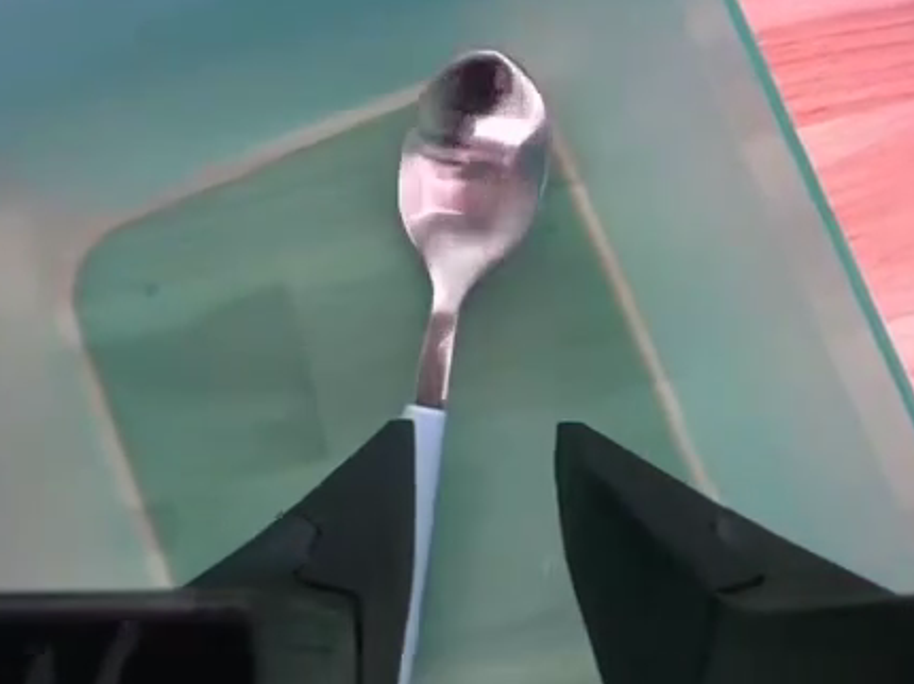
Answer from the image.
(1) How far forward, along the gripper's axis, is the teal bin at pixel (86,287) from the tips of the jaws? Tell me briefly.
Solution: Still 1.7 in.
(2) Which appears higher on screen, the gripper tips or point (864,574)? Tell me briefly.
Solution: The gripper tips are higher in the picture.
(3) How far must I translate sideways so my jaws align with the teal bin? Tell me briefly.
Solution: About 3.3 in to the left.
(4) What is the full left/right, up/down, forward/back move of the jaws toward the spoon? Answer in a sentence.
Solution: The spoon is 0.0 in to the left, 1.6 in up and 1.4 in forward.
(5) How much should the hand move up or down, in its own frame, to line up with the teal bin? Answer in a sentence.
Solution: Jog 0.5 in up.
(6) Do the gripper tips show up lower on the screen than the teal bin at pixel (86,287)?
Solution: Yes.
